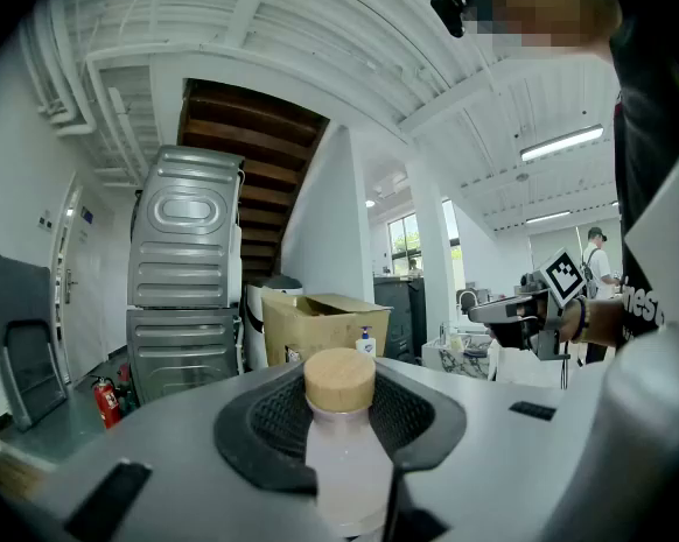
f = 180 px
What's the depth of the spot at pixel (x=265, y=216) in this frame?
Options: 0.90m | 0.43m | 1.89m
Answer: 1.89m
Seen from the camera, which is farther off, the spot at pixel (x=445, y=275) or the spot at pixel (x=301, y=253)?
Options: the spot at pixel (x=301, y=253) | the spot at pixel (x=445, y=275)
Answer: the spot at pixel (x=301, y=253)
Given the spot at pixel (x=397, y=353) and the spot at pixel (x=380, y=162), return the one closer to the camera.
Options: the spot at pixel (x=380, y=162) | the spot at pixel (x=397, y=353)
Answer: the spot at pixel (x=397, y=353)
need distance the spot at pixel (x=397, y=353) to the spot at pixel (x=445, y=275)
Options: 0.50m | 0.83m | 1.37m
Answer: 0.83m
